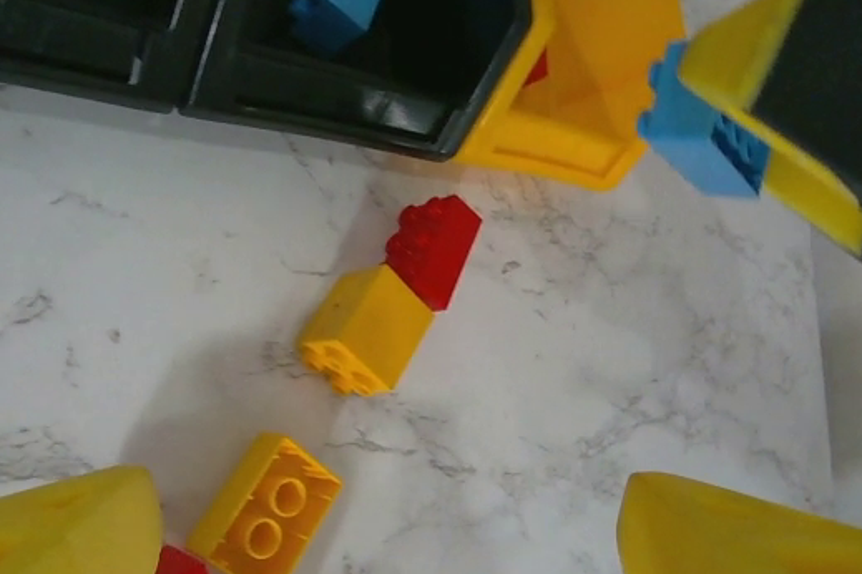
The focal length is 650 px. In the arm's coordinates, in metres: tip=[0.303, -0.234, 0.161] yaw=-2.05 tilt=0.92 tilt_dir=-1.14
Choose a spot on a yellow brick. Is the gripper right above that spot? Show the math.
Yellow brick: at (369, 327)
Spot straight below the gripper: (101, 446)
Gap right in the image ~ 0.083 m
Gap up in the image ~ 0.043 m
Image right, in the arm's axes = (cos(yaw), sin(yaw)) = (cos(-2.05), sin(-2.05)) = (-0.461, -0.887)
Image up, in the arm's axes = (-sin(yaw), cos(yaw)) = (0.887, -0.461)
Move = gap right * image right + gap up * image up = 0.083 * (-0.461, -0.887) + 0.043 * (0.887, -0.461) = (0.000, -0.093) m
New position = tip + move = (0.303, -0.234) + (0.000, -0.093) = (0.303, -0.327) m
Distance to move = sqrt(0.000**2 + (-0.093)**2) = 0.093 m
Lined up (within 0.02 m)? 0.093 >= 0.02, so no
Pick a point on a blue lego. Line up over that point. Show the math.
Blue lego: at (705, 145)
Spot straight below the gripper: (101, 446)
Gap right in the image ~ 0.134 m
Gap up in the image ~ 0.096 m
Image right, in the arm's axes = (cos(yaw), sin(yaw)) = (cos(-2.05), sin(-2.05)) = (-0.461, -0.887)
Image up, in the arm's axes = (-sin(yaw), cos(yaw)) = (0.887, -0.461)
Move = gap right * image right + gap up * image up = 0.134 * (-0.461, -0.887) + 0.096 * (0.887, -0.461) = (0.023, -0.163) m
New position = tip + move = (0.303, -0.234) + (0.023, -0.163) = (0.326, -0.397) m
Distance to move = sqrt(0.023**2 + (-0.163)**2) = 0.165 m
Lined up to begin with (within 0.02 m)? 0.165 >= 0.02, so no
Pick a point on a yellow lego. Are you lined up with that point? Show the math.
Yellow lego: at (254, 535)
Spot straight below the gripper: (101, 446)
Gap right in the image ~ 0.047 m
Gap up in the image ~ -0.031 m
Image right, in the arm's axes = (cos(yaw), sin(yaw)) = (cos(-2.05), sin(-2.05)) = (-0.461, -0.887)
Image up, in the arm's axes = (-sin(yaw), cos(yaw)) = (0.887, -0.461)
Move = gap right * image right + gap up * image up = 0.047 * (-0.461, -0.887) + (-0.031) * (0.887, -0.461) = (-0.049, -0.027) m
New position = tip + move = (0.303, -0.234) + (-0.049, -0.027) = (0.254, -0.261) m
Distance to move = sqrt((-0.049)**2 + (-0.027)**2) = 0.056 m
Lined up (within 0.02 m)? 0.056 >= 0.02, so no
